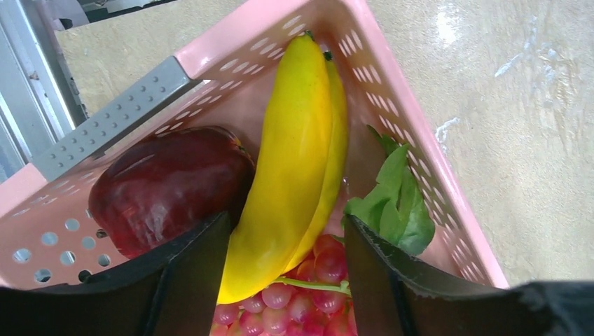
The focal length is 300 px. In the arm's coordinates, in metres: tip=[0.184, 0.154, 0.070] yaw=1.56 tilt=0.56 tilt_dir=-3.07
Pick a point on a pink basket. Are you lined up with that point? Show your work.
Pink basket: at (413, 126)
Spot straight below the gripper: (286, 219)
Error right in the picture ≈ 0.049 m
Error up in the picture ≈ 0.050 m
Picture right, in the arm's axes = (cos(yaw), sin(yaw)) = (cos(1.56), sin(1.56)) = (0.011, 1.000)
Picture up, in the arm's axes = (-sin(yaw), cos(yaw)) = (-1.000, 0.011)
Move = error right · picture right + error up · picture up = 0.049 · (0.011, 1.000) + 0.050 · (-1.000, 0.011) = (-0.049, 0.050) m
Goal = tip + move = (0.184, 0.154) + (-0.049, 0.050) = (0.135, 0.204) m
Distance to move = √((-0.049)² + 0.050²) = 0.070 m
Lined up (within 0.02 m)? 0.070 ≥ 0.02, so no
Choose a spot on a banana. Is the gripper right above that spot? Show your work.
Banana: at (295, 160)
Spot straight below the gripper: (286, 219)
Error right in the picture ≈ 0.005 m
Error up in the picture ≈ 0.031 m
Picture right, in the arm's axes = (cos(yaw), sin(yaw)) = (cos(1.56), sin(1.56)) = (0.011, 1.000)
Picture up, in the arm's axes = (-sin(yaw), cos(yaw)) = (-1.000, 0.011)
Move = error right · picture right + error up · picture up = 0.005 · (0.011, 1.000) + 0.031 · (-1.000, 0.011) = (-0.031, 0.005) m
Goal = tip + move = (0.184, 0.154) + (-0.031, 0.005) = (0.153, 0.159) m
Distance to move = √((-0.031)² + 0.005²) = 0.031 m
Lined up (within 0.02 m)? 0.031 ≥ 0.02, so no
